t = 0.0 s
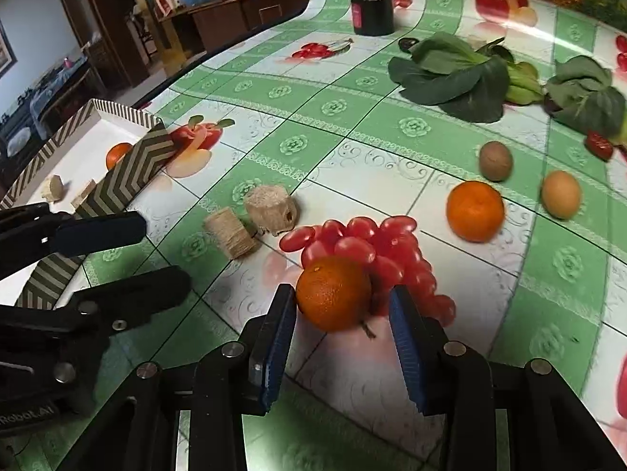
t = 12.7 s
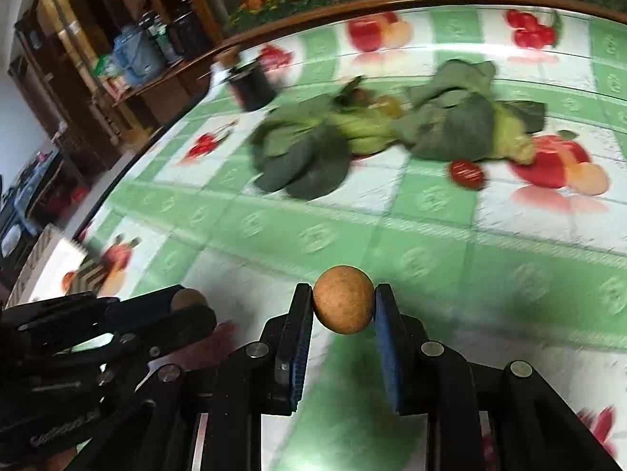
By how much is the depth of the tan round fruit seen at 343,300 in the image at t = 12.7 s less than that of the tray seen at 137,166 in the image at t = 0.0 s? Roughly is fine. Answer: 89 mm
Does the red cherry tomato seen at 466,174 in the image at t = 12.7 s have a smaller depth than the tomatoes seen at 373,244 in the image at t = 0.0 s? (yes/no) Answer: no
